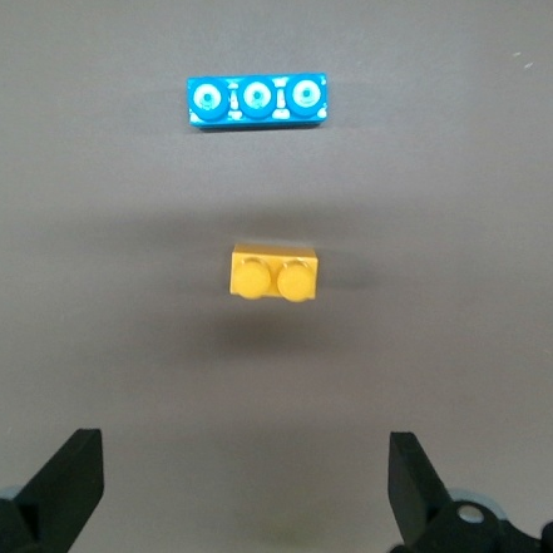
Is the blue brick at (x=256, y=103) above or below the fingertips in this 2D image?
The blue brick at (x=256, y=103) appears above the fingertips in the 2D image.

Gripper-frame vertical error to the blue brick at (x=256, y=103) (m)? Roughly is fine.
The TCP, moving up or down in the gripper's frame to center on the blue brick at (x=256, y=103), needs to go 0.15 m up.

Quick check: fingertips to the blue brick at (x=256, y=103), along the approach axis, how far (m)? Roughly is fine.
Close to 0.16 m.

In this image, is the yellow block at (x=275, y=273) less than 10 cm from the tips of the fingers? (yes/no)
no

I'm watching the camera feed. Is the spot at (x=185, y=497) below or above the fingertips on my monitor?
The spot at (x=185, y=497) appears below the fingertips in the photo.

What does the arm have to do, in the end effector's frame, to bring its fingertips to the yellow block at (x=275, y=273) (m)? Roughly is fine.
Move the gripper 0.01 m to the right, 0.03 m up and 0.19 m forward.

